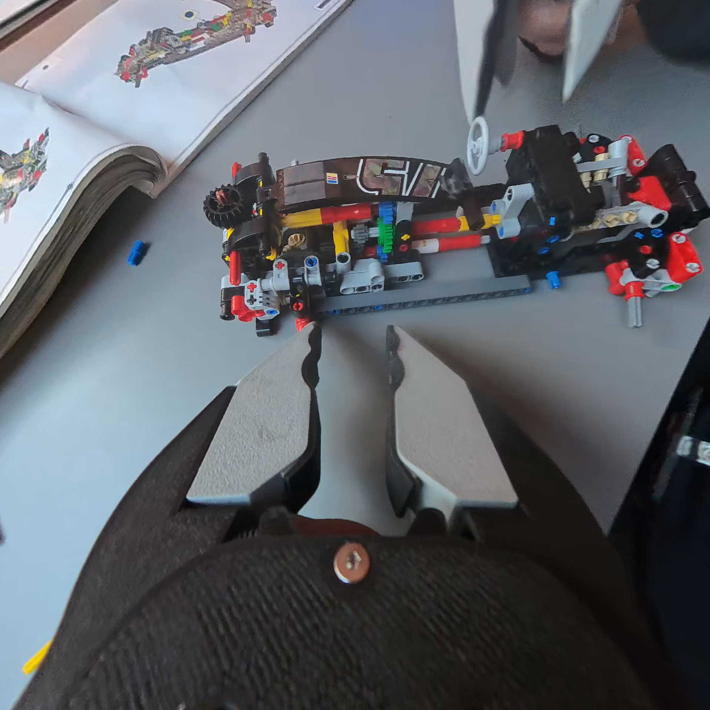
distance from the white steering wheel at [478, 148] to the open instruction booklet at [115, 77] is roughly 0.301 m
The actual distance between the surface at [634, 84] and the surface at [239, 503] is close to 0.343 m.
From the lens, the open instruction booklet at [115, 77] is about 0.243 m away.
